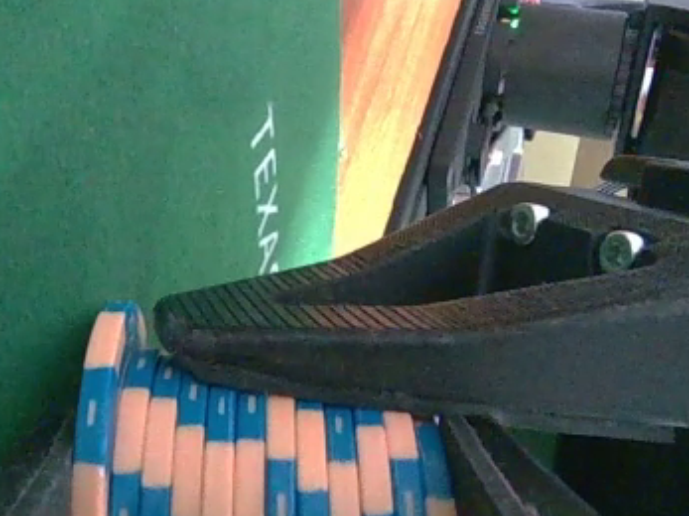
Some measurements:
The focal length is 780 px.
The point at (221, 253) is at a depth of 137 mm.
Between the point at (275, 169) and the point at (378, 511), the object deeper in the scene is the point at (275, 169).
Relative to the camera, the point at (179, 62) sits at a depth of 107 mm.
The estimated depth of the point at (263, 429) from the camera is 89 mm.
